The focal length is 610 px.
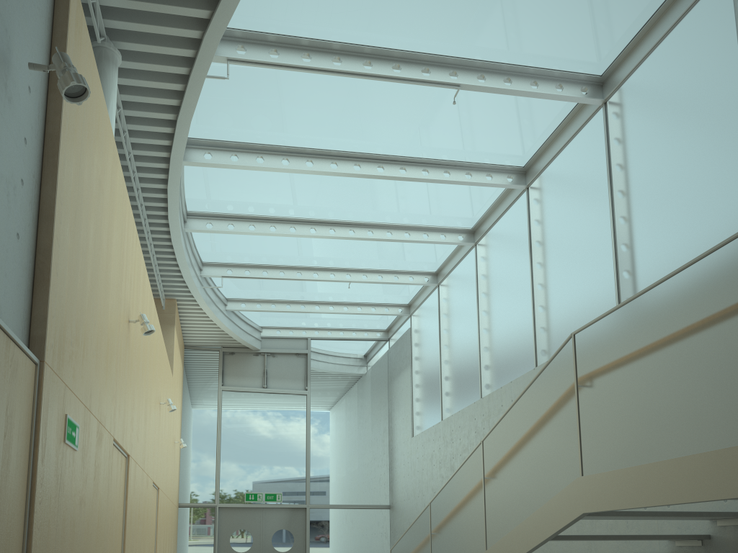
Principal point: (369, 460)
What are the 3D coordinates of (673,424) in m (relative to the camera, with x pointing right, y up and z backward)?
(1.64, 0.19, -3.29)

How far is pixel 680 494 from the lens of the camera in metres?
3.20

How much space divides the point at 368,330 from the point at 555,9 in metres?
9.29

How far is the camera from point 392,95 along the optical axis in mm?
6585

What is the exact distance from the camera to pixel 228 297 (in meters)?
12.1

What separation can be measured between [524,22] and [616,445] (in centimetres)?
445

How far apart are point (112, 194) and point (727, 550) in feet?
17.6

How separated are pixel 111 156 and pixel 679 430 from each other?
13.5 ft

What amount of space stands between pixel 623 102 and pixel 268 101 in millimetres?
3703

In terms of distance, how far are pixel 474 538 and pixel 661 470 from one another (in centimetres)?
260

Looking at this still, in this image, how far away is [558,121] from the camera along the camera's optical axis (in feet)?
23.7

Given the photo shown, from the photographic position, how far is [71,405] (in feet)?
10.9

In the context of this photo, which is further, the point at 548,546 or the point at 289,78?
the point at 548,546

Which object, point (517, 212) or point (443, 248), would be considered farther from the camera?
point (443, 248)

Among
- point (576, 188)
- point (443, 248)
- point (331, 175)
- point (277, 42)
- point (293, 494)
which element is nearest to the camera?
point (277, 42)

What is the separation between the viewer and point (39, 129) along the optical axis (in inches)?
113

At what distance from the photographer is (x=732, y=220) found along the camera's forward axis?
4.91 meters

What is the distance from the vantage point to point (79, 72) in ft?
10.8

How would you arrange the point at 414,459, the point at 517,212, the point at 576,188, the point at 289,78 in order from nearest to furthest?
the point at 289,78 → the point at 576,188 → the point at 517,212 → the point at 414,459

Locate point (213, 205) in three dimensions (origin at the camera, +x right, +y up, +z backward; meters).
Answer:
(-2.18, 3.57, -8.61)

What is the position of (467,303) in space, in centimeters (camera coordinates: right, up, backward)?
(163, 259, -1016)

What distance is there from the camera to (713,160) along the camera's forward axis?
5.12m

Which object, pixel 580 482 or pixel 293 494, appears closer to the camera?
pixel 580 482
